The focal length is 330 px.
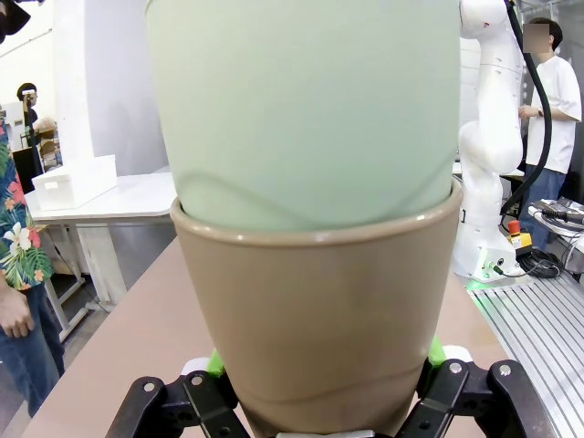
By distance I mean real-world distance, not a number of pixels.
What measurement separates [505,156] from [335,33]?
29.56 inches

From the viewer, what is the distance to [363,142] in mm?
55

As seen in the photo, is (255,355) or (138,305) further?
(138,305)

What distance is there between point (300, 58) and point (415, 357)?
0.080 meters

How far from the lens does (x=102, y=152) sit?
5.647ft

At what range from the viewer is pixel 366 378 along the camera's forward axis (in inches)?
3.06

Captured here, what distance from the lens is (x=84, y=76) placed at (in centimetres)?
147.5

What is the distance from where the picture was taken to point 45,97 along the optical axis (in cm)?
269.6

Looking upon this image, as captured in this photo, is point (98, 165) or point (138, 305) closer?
point (138, 305)

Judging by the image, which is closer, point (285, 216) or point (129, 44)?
point (285, 216)

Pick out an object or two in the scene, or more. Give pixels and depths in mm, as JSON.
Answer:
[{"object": "mint cup", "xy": [305, 109], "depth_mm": 52}, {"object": "brown cup", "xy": [318, 320], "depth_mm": 67}]

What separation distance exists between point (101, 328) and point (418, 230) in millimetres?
539

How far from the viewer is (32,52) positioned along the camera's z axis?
2623 millimetres

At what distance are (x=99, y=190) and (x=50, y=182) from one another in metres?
0.237

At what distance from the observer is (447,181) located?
0.068 meters

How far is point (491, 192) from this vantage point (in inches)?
28.23

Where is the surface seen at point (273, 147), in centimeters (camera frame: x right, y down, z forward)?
(-0.3, -1.3, 5.6)

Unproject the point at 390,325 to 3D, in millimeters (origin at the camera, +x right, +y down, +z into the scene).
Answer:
(22, 23, 71)
